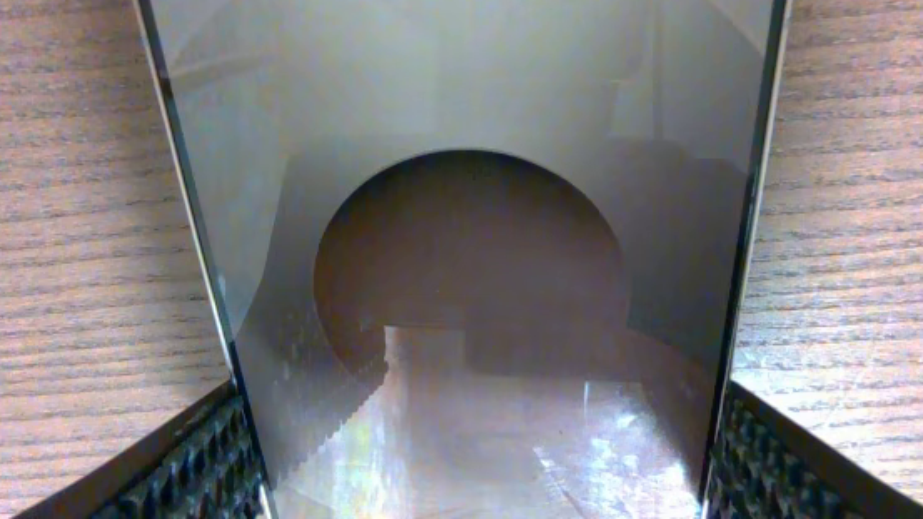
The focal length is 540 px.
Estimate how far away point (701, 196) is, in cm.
7.3
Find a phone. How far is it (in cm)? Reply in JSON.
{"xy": [468, 90], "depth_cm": 6.8}
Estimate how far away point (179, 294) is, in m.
0.09
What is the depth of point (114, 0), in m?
0.07
